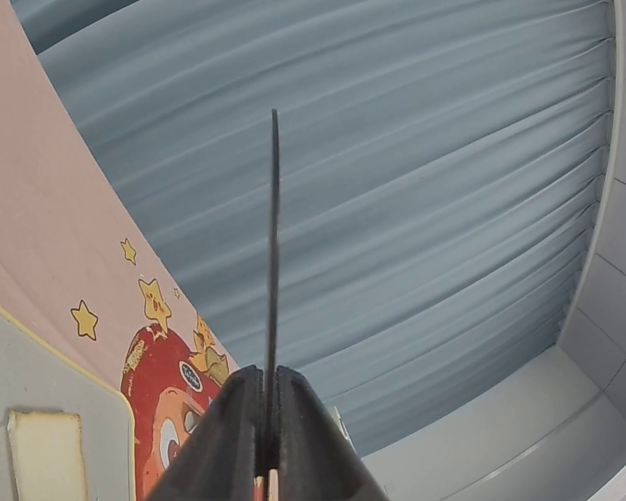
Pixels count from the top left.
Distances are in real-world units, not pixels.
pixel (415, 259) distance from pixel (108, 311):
129 cm
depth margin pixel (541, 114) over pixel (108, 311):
96 cm
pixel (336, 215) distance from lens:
117 cm
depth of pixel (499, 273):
171 cm
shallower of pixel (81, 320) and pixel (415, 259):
pixel (81, 320)
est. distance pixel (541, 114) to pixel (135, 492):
174 cm
